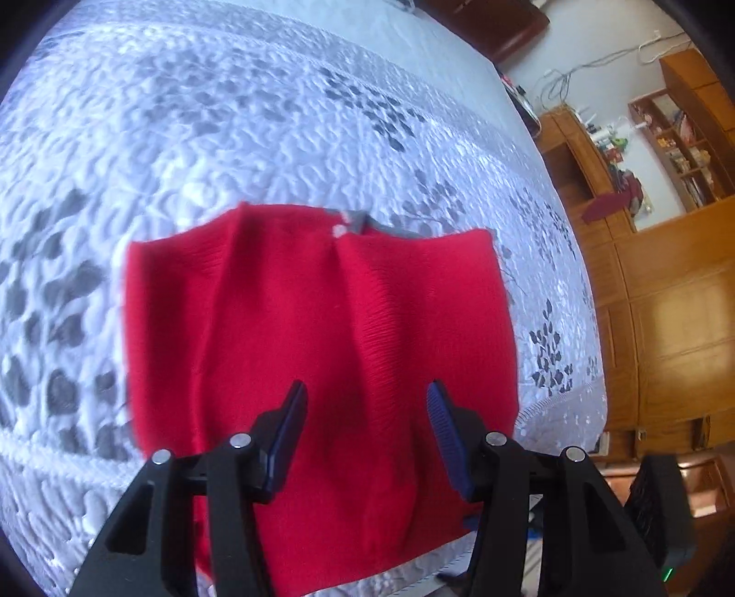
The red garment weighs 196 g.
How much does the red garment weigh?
The red garment weighs 196 g.
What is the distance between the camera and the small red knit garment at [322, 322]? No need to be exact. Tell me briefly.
Depth: 17 cm.
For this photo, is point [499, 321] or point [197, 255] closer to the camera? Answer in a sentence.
The closer one is point [197, 255].
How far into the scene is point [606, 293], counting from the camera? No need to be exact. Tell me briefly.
121 cm, roughly.
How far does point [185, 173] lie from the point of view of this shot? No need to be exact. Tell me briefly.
About 16 cm.
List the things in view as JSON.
["red knit garment", "quilted bedspread", "black gripper fingers", "wooden cabinets", "shelves with items", "cables"]
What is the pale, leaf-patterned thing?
It is a quilted bedspread.
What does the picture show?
A black two-fingered gripper is held over a folded red knit garment on a patterned quilted bedspread, with wooden furniture in the background.
